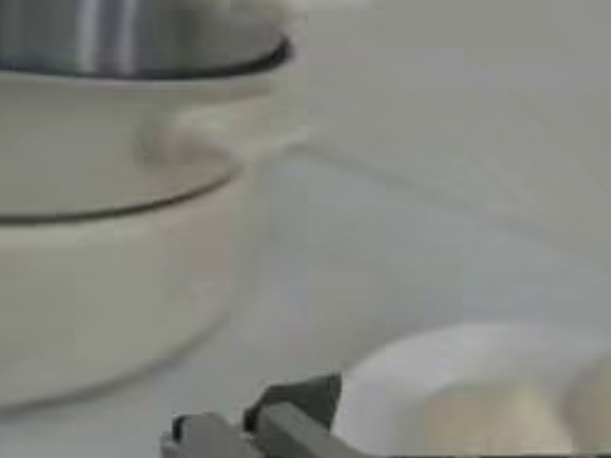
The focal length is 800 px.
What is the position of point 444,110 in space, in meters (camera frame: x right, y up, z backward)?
(0.114, 0.097, -0.641)

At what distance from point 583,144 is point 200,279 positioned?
36.5 cm

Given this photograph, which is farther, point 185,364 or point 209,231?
point 185,364

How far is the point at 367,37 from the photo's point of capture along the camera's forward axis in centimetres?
65.4

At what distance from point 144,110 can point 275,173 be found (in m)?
0.330

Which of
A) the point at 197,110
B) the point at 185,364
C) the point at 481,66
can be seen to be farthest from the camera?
the point at 481,66

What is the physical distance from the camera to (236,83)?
0.324 metres

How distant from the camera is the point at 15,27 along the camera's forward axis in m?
0.267

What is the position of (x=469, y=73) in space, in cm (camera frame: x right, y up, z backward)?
(13.0, 12.4, -62.5)

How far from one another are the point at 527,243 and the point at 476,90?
133mm

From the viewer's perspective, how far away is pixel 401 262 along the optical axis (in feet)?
1.882

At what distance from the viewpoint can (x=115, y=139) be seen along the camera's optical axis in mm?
300

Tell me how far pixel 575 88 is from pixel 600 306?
0.572 feet

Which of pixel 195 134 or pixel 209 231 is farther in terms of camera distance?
pixel 209 231

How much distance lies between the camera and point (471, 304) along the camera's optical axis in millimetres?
553

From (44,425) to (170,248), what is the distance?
0.281ft

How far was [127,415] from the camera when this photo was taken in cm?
36.1

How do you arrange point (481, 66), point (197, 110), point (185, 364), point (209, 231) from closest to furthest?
point (197, 110)
point (209, 231)
point (185, 364)
point (481, 66)

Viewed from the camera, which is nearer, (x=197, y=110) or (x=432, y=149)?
(x=197, y=110)

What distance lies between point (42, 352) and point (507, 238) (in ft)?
1.391

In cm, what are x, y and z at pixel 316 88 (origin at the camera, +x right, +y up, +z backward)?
(1.1, 11.9, -68.5)

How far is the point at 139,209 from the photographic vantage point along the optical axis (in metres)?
0.322

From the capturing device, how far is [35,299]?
305 millimetres
